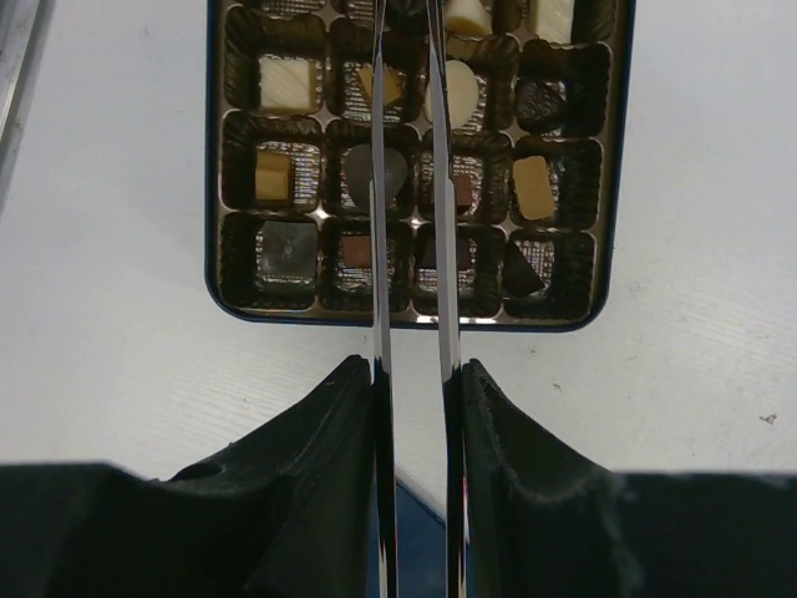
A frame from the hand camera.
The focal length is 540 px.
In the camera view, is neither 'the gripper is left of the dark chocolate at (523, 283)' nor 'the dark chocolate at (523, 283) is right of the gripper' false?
yes
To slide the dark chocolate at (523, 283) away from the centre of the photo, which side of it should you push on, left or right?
left
